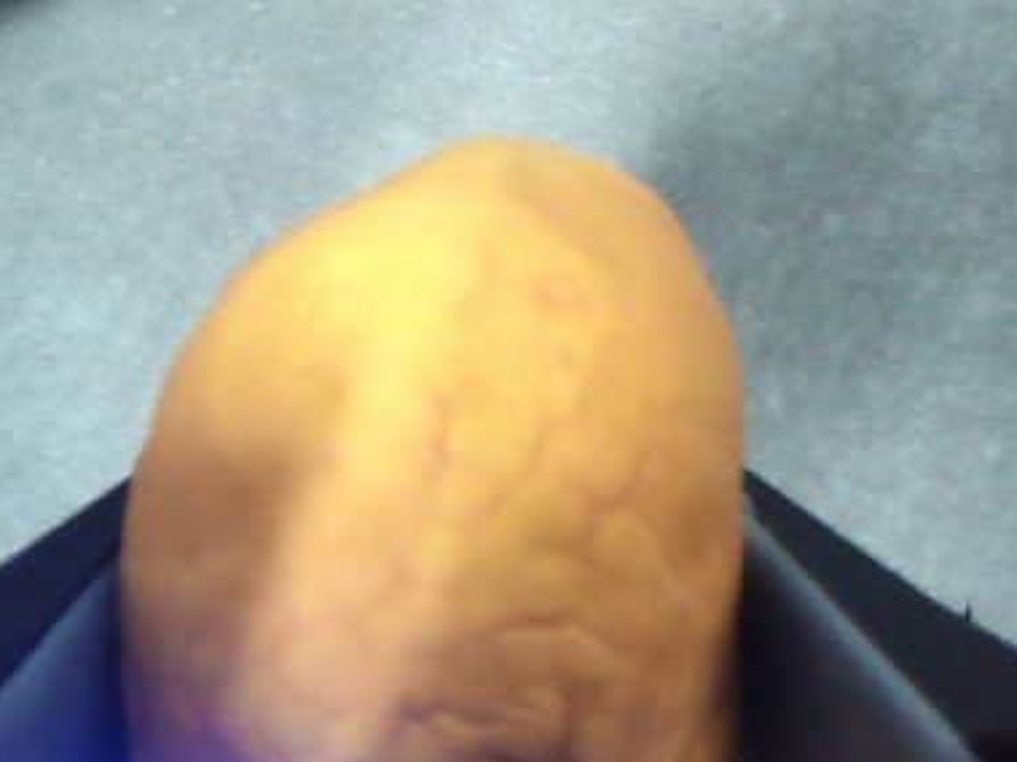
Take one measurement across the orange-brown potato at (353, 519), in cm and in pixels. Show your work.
Actual size ~ 5.1 cm
Edges: (130, 519), (739, 519)
Apparent size = 739 - 130 = 609 px
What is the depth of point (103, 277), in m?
0.26
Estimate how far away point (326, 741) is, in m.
0.08
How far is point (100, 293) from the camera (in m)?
0.26
